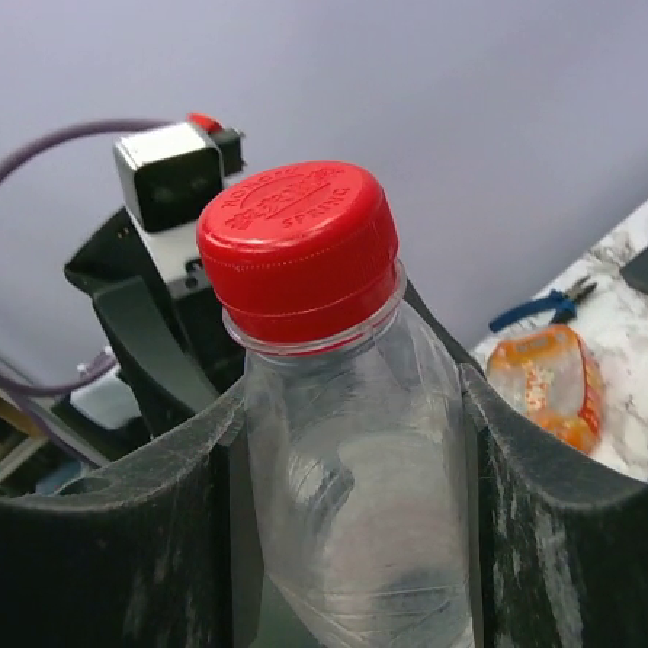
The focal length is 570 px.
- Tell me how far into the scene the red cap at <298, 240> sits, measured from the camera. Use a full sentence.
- The estimated depth of the red cap at <298, 240> from the camera is 81 mm.
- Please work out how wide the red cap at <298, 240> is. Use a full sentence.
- To fit around the red cap at <298, 240>, the fingers should spread 31 mm.
